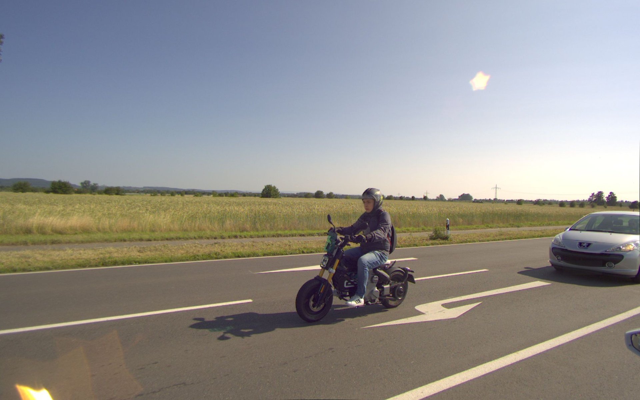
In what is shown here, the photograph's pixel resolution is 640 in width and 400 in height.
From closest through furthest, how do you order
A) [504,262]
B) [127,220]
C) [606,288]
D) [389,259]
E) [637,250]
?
[389,259] < [606,288] < [637,250] < [504,262] < [127,220]

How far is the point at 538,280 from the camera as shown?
6677 mm

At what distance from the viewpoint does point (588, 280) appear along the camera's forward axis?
6976 millimetres

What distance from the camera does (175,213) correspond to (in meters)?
17.7

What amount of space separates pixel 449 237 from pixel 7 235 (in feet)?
56.7

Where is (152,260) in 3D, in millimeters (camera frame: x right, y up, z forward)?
(-4209, -1371, 8117)

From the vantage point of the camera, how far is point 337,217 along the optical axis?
2145 cm

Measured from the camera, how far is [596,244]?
716 centimetres

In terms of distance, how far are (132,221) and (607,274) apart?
695 inches

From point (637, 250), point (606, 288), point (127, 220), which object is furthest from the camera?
point (127, 220)

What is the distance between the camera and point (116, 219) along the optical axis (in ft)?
51.5

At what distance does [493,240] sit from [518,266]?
22.2 ft

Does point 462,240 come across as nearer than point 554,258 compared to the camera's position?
No

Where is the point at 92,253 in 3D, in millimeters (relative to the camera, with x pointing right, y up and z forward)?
(-6376, -1348, 9083)

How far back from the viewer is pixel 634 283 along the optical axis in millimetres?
6560

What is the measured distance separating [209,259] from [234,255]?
32.1 inches

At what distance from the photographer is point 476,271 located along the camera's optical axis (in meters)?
7.50

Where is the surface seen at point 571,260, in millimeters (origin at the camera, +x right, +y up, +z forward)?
(5702, -1276, 7519)

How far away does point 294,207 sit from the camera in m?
20.5

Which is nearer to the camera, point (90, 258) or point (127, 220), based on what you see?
point (90, 258)

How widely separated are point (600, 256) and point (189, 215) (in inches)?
673

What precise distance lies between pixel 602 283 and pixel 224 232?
1353 cm
